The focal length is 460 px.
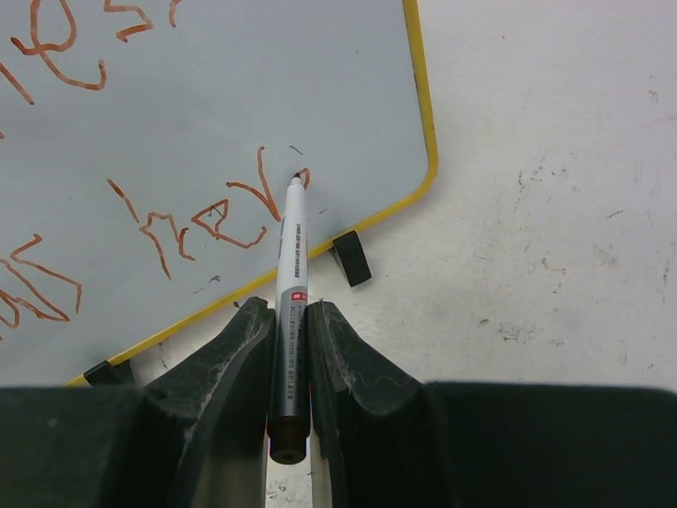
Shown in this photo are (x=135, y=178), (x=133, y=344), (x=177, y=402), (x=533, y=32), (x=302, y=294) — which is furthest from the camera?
(x=533, y=32)

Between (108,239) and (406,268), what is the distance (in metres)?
0.16

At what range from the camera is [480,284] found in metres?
0.26

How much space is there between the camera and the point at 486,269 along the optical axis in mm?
262

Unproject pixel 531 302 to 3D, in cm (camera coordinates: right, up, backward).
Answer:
(10.3, -2.6, -25.5)

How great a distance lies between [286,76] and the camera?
0.586ft

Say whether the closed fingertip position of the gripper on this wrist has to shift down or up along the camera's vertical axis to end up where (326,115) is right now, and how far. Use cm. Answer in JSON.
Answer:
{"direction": "up", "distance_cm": 7.7}

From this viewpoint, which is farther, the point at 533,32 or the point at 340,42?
the point at 533,32

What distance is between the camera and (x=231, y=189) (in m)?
0.20

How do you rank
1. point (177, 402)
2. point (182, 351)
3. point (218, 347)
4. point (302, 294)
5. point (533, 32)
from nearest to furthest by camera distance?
point (177, 402)
point (218, 347)
point (302, 294)
point (182, 351)
point (533, 32)

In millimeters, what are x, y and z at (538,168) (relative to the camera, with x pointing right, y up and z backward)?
(117, 50, -279)

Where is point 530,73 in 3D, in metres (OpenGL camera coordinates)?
(0.120, 0.114, -0.299)

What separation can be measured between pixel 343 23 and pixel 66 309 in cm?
17.3

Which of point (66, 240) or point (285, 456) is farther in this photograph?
point (66, 240)

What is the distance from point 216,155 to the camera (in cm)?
18.6

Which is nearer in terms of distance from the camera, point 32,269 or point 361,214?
point 32,269

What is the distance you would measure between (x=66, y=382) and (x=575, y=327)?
267 millimetres

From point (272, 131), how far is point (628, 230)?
20.5 cm

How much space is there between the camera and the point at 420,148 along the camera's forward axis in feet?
0.76

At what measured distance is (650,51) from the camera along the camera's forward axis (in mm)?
299

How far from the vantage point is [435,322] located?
254mm

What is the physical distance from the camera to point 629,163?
277mm

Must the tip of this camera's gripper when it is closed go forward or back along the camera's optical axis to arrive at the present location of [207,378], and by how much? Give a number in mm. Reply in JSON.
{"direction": "back", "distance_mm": 69}

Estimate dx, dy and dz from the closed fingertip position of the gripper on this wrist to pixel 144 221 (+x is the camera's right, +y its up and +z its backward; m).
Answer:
(-0.068, 0.032, -0.043)

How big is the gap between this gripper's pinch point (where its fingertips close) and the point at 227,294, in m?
0.10

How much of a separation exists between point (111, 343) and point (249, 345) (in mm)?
160

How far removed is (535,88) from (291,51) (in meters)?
0.19
